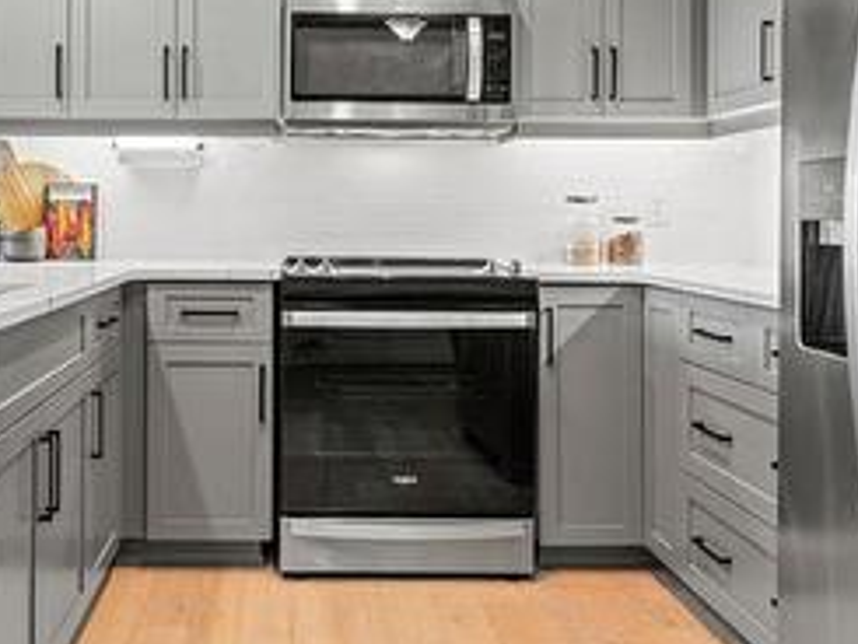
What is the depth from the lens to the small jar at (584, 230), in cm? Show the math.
Opposite edges: (584, 193), (585, 268)
Physical size parallel to the image plane: about 27.0 cm
Size in the image = sqrt((585 - 584)^2 + (268 - 193)^2) = 75 px
Focal length: about 1130 px
Distance from the camera = focal length * physical size / size in the image = 1130 * 27.0 / 75 = 406.8 cm
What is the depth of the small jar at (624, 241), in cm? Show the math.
Opposite edges: (624, 214), (624, 267)
Physical size parallel to the image plane: about 18.4 cm
Size in the image = 267 - 214 = 53 px
Distance from the camera = focal length * physical size / size in the image = 1130 * 18.4 / 53 = 392.3 cm
